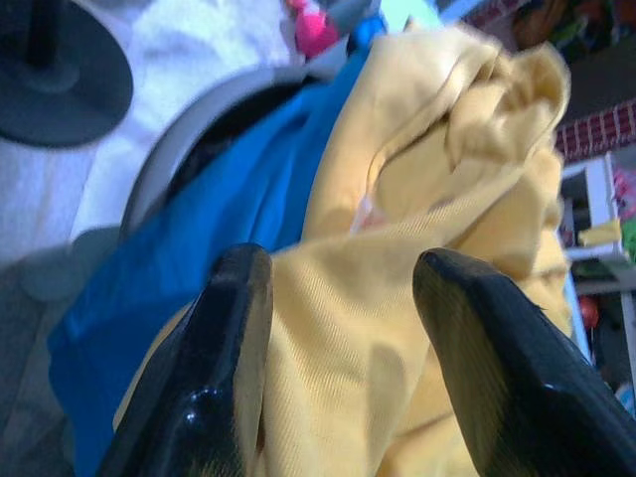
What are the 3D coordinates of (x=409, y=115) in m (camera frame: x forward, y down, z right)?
(0.186, -0.056, 0.041)

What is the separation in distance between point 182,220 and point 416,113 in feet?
0.375

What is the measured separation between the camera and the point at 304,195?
17.3cm

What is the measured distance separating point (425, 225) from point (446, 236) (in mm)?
11

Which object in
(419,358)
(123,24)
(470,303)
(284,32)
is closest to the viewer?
(470,303)

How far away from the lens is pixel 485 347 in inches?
2.62

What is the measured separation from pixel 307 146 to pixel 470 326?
130mm

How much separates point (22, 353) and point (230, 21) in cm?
79.8

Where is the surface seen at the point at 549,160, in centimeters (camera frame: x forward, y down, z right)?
(18.6, -3.6, 10.5)

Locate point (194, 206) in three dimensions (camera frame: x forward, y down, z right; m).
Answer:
(0.166, -0.013, -0.052)

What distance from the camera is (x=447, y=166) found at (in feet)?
0.587

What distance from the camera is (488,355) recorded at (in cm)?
6.6

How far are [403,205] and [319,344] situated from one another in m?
0.077

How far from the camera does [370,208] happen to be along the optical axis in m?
0.168

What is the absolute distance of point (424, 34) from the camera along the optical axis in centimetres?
20.6

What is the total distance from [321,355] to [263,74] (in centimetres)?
17.6

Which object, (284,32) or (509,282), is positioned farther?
(284,32)

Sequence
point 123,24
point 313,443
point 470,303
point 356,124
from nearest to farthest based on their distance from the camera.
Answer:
point 470,303
point 313,443
point 356,124
point 123,24

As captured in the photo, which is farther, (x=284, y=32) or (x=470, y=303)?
(x=284, y=32)

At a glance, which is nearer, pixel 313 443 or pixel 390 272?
pixel 313 443

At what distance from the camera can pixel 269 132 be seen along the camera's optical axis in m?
0.190

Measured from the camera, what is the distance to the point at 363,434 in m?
0.117

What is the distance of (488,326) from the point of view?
0.219 ft
